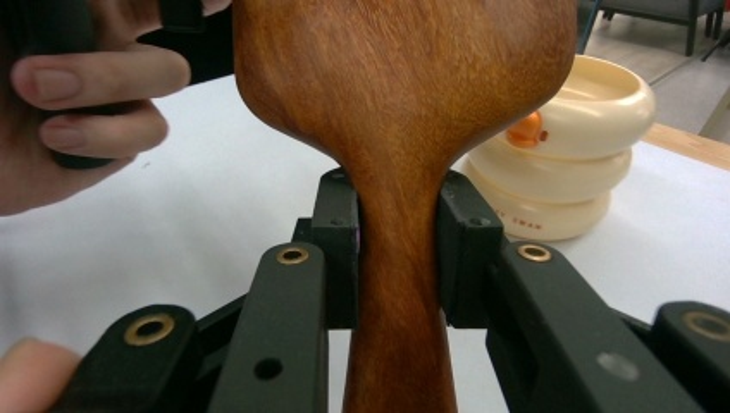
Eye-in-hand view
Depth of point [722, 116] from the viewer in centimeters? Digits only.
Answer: 121.7
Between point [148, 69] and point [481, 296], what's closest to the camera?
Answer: point [481, 296]
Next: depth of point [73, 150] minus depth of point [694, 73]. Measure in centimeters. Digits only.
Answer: -218.8
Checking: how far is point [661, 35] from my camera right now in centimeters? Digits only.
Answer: 295.4
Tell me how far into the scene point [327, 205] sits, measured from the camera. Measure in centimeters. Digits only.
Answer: 8.6
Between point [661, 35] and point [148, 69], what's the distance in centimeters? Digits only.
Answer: 395.0
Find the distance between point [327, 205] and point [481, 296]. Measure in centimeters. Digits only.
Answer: 3.9
